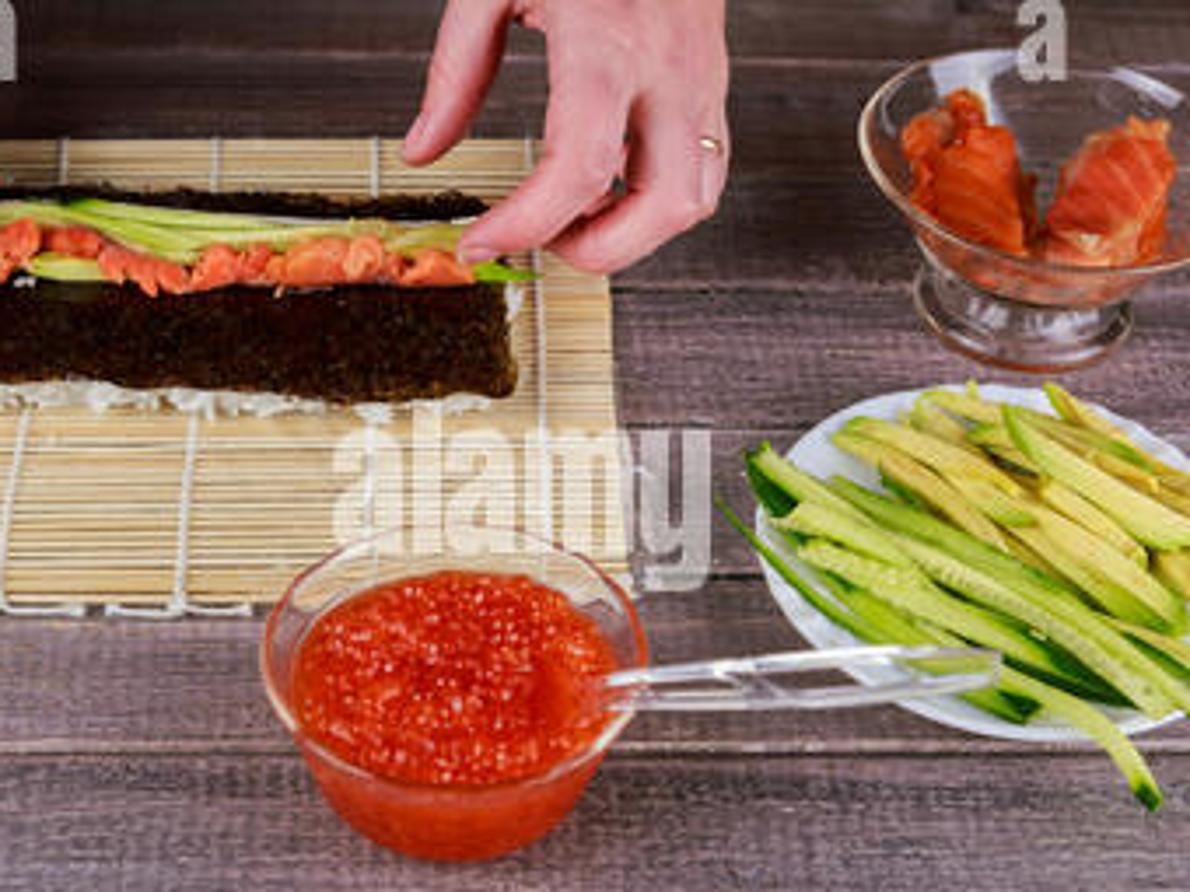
How wide should I open the fingers to get around the smoked salmon piece at (971, 173)? -> Approximately 36 millimeters.
What gripper opening do I need for the glass bowl with caviar at (453, 687)? -> roughly 100 millimeters
Which of the two, the sushi roll in progress at (208, 302) or the glass bowl with caviar at (453, 687), is further from the camera? -> The sushi roll in progress is further away.
need distance the smoked salmon piece at (971, 173) to the white plate at (953, 708) -> I get 193 millimeters.
